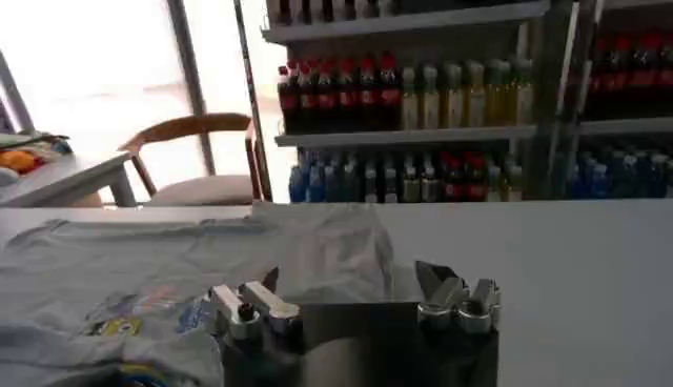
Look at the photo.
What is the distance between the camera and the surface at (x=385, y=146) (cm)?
143.6 cm
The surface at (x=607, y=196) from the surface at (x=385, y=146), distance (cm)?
79.5 cm
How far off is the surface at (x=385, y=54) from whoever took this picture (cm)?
134.1 cm
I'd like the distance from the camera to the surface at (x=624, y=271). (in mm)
347 mm
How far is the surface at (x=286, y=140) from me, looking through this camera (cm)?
127.8 cm
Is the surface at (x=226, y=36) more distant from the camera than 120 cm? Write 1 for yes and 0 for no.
1
